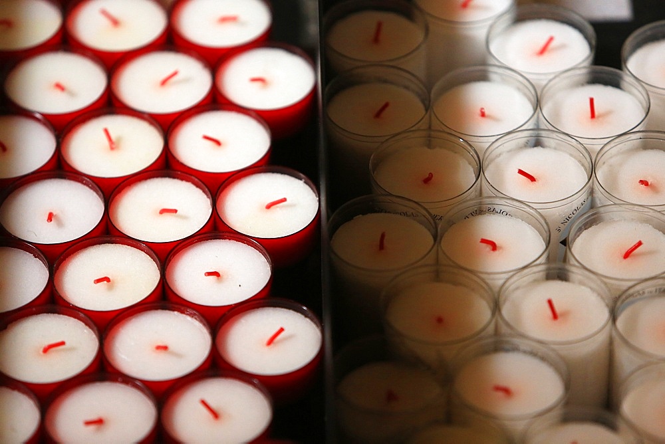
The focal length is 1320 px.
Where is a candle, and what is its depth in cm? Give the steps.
Location: (272, 345)
Edges: (223, 316), (317, 371)
Apparent size = √((317 - 223)² + (371 - 316)²) = 109 px
True size ≈ 5.6 cm
Depth = focal length × true size / apparent size = 1320 × 5.6 / 109 = 67.8 cm
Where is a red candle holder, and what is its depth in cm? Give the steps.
Location: (106, 276)
Edges: (53, 282), (159, 272)
Apparent size = √((159 - 53)² + (282 - 272)²) = 106 px
True size ≈ 5.7 cm
Depth = focal length × true size / apparent size = 1320 × 5.7 / 106 = 71.0 cm
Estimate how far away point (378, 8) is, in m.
0.834
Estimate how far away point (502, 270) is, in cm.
67.9
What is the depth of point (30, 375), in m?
0.659
